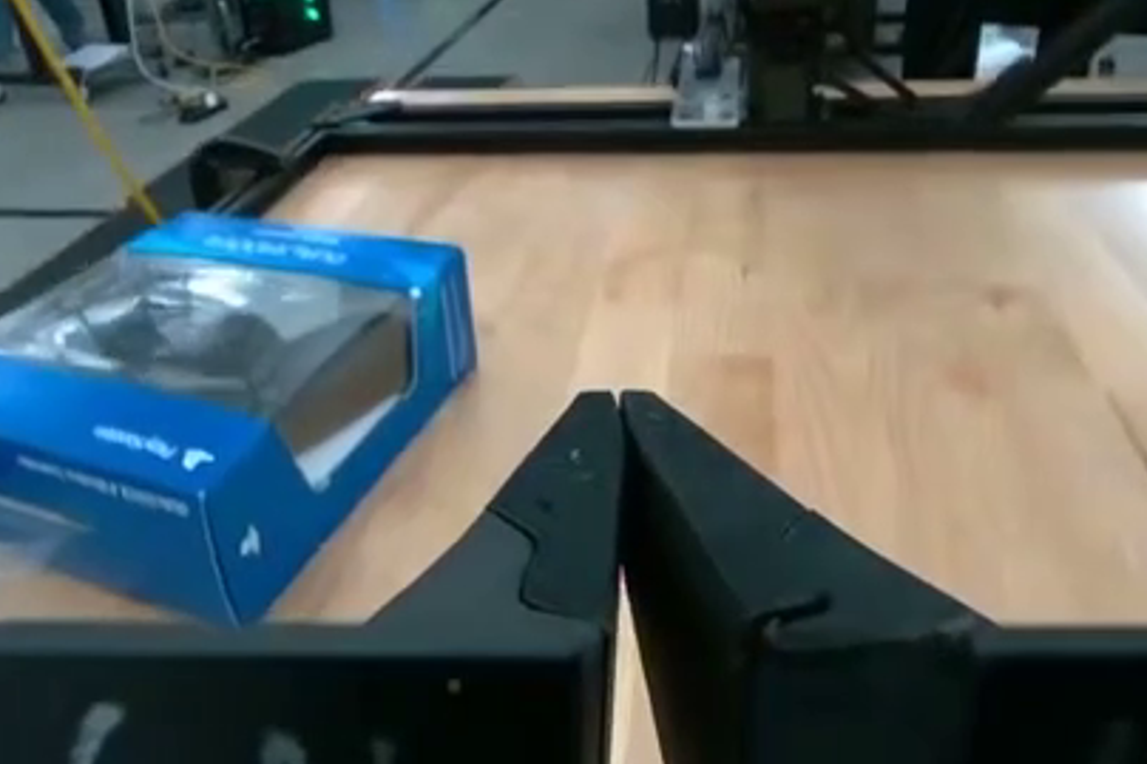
Relative to the camera, the blue box sits at a depth of 323 millimetres.
The width across the blue box works out to 211 millimetres.
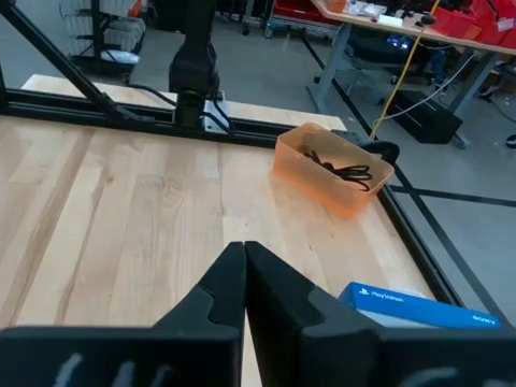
Relative to the camera, the orange bin at (339, 194) sits at a depth of 575 millimetres.
The width across the orange bin at (339, 194) works out to 186 millimetres.
